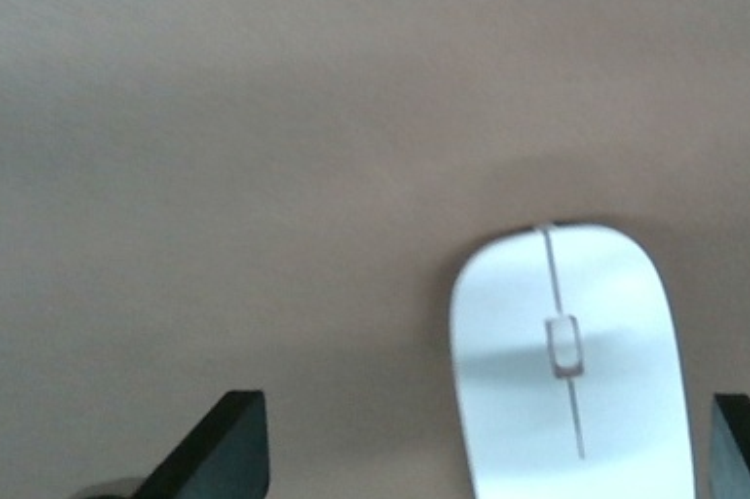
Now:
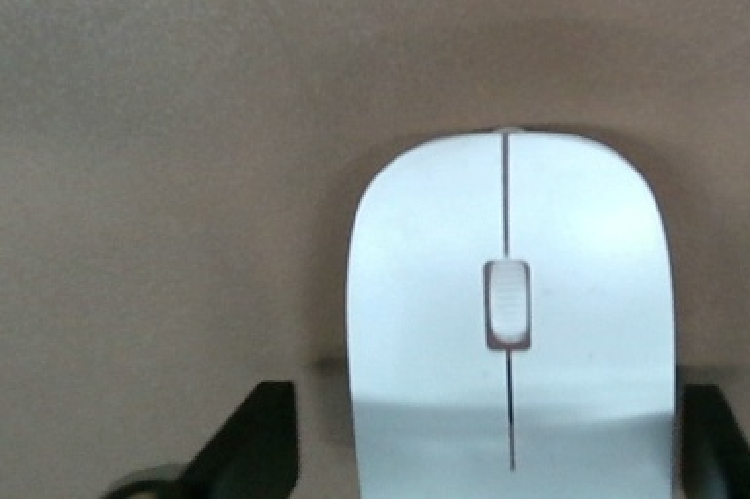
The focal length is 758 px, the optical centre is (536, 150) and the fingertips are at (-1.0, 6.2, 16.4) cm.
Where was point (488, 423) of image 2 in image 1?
[561, 428]
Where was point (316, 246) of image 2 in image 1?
[416, 309]
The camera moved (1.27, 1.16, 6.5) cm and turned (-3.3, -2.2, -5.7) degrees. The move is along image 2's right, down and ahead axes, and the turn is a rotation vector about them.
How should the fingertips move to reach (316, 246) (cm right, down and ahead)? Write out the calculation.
Same point in image 1: (416, 309)
Lens distortion: small
Corrected for the turn = (416, 309) rotated by (3.3, 2.2, 5.7) degrees = (434, 252)
Shift in x = 434 - 316 = 118 px
Pixels from centre = 434 - 536 = -102 px
Depth = (focal length · move right - pixels from centre · move ahead) / shift = (758 · 1.27 - (-102) · 6.5) / 118 = (962.66 - (-663)) / 118 = 1625.66 / 118 = 13.8 cm
Right of the camera = (x - centre x) · depth / focal length = (316 - 536) · 13.8 / 758 = -4.0 cm
Down from the camera = (y - centre y) · depth / focal length = (246 - 150) · 13.8 / 758 = 1.7 cm
From the fingertips = (right, down, depth) - fingertips = (-4.0, 1.7, 13.8) - (-1.0, 6.2, 16.4) = (-3.0, -4.5, -2.6) cm
Is that point where the fingertips would close? no
